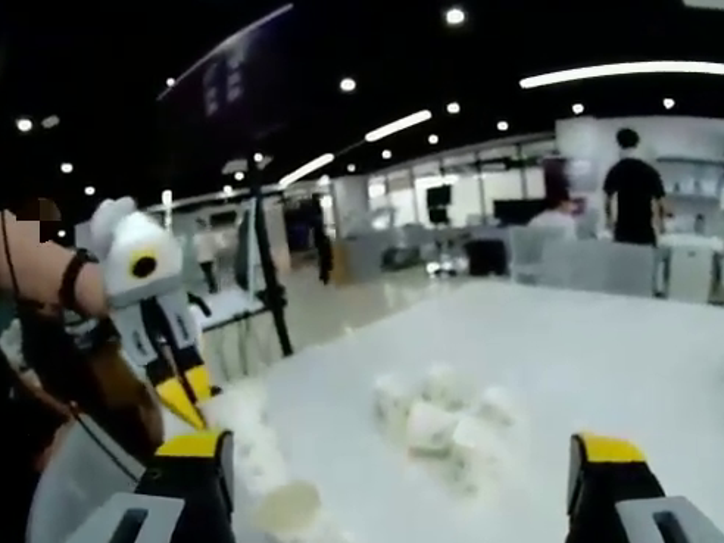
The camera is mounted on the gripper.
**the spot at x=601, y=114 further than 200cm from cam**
Yes

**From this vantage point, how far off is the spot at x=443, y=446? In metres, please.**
Approx. 0.32m

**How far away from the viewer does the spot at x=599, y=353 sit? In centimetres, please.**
Approx. 47cm

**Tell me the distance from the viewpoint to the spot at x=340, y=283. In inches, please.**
Approx. 218in

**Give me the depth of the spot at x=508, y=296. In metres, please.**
Approx. 0.95m

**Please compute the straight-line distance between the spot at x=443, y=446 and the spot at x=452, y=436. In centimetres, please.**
Approx. 8cm

